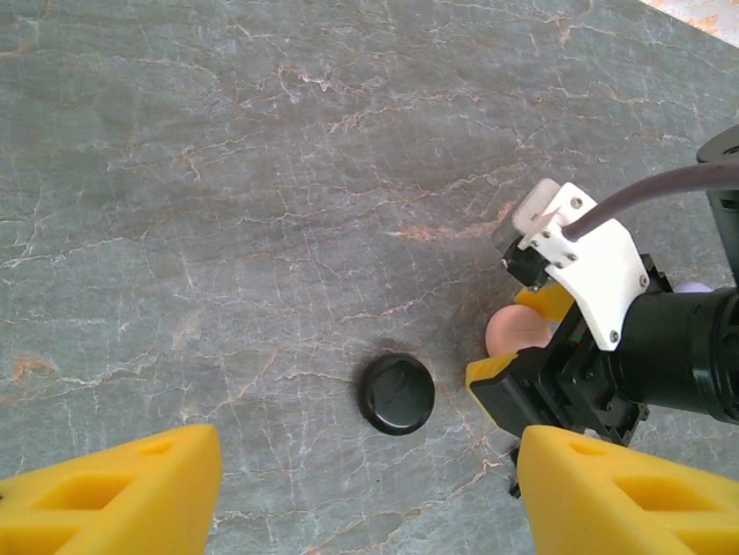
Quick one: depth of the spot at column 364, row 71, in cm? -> Approx. 33.4 cm
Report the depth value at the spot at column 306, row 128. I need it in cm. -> Approx. 30.9 cm
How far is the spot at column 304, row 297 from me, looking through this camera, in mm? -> Approx. 284 mm
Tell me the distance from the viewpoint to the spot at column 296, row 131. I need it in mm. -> Approx. 306 mm
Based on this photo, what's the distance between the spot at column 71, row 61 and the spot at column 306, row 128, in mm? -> Approx. 144 mm
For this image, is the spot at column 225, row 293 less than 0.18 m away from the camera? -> No
